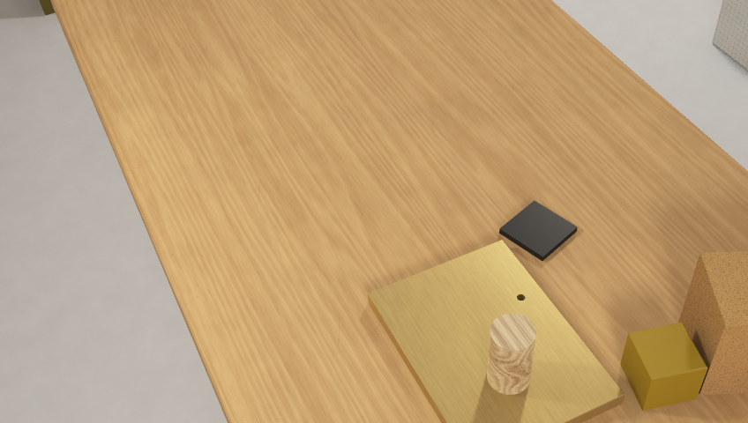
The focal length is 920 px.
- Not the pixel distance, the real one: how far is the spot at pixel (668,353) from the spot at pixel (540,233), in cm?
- 19 cm
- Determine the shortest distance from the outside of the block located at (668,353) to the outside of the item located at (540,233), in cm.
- 13 cm
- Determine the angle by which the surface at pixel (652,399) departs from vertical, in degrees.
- 0 deg
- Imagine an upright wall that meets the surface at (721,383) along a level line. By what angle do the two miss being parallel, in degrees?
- 0 deg
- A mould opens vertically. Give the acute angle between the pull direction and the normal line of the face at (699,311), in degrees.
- 90 deg
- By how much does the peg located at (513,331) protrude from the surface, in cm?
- 6 cm
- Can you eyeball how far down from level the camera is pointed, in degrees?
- 46 deg
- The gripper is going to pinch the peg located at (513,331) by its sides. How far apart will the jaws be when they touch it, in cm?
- 3 cm
